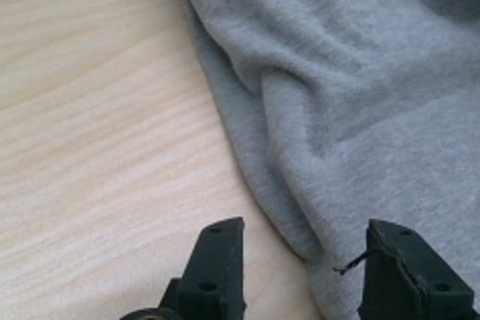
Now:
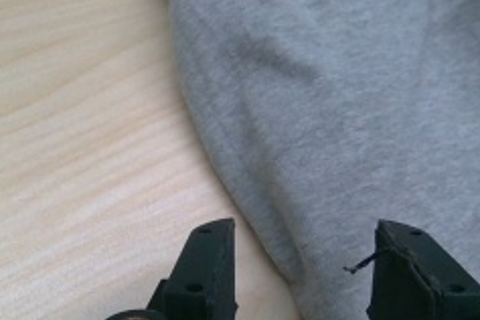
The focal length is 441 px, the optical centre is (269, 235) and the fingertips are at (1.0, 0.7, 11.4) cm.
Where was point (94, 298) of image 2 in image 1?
[121, 263]
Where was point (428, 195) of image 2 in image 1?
[440, 176]
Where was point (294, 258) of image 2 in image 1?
[311, 240]
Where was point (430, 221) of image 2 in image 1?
[439, 202]
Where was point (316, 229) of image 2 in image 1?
[321, 213]
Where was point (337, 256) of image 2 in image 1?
[343, 236]
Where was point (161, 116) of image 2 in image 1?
[183, 99]
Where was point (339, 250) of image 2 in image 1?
[344, 230]
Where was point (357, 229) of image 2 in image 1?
[359, 211]
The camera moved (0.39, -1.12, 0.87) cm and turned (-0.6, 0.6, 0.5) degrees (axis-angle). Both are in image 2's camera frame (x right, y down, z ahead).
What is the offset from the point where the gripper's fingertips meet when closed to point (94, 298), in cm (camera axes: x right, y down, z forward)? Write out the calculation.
In image 1: (121, 263)
Lens distortion: small
Corrected for the turn = (121, 263) rotated by (0.6, -0.6, -0.5) degrees = (116, 260)
Shift in y = 260 - 298 = -38 px
Pixels from centre = 260 - 235 = 25 px
Depth = (focal length * move down - pixels from centre * move ahead) / shift = (441 * (-1.12) - 25 * 0.87) / (-38) = (-493.92 - 21.75) / (-38) = -515.67 / (-38) = 13.6 cm
Right of the camera = (x - centre x) * depth / focal length = (94 - 269) * 13.6 / 441 = -5.4 cm
Down from the camera = (y - centre y) * depth / focal length = (298 - 235) * 13.6 / 441 = 1.9 cm
Offset = (right, down, depth) - fingertips = (-5.4, 1.9, 13.6) - (1.0, 0.7, 11.4) = (-6.4, 1.2, 2.2) cm
Between the fingers? no
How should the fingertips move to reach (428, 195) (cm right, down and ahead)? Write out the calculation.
In image 1: (440, 176)
Lens distortion: small
Corrected for the turn = (440, 176) rotated by (0.6, -0.6, -0.5) degrees = (434, 170)
Shift in y = 170 - 195 = -25 px
Pixels from centre = 170 - 235 = -65 px
Depth = (focal length * move down - pixels from centre * move ahead) / shift = (441 * (-1.12) - (-65) * 0.87) / (-25) = (-493.92 - (-56.55)) / (-25) = -437.37 / (-25) = 17.5 cm
Right of the camera = (x - centre x) * depth / focal length = (428 - 269) * 17.5 / 441 = 6.3 cm
Down from the camera = (y - centre y) * depth / focal length = (195 - 235) * 17.5 / 441 = -1.6 cm
Offset = (right, down, depth) - fingertips = (6.3, -1.6, 17.5) - (1.0, 0.7, 11.4) = (5.3, -2.3, 6.1) cm
Between the fingers? no
